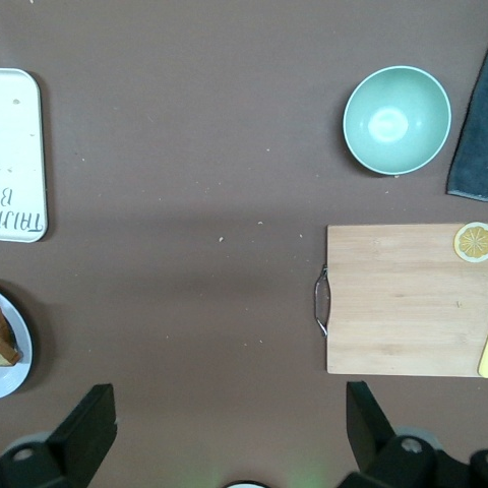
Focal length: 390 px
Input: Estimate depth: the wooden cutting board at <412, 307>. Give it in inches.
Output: 23.0 in
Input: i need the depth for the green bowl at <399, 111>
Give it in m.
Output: 0.530 m
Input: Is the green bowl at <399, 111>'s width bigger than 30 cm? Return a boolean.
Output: false
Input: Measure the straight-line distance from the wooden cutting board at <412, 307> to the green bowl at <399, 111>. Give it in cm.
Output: 28.2 cm
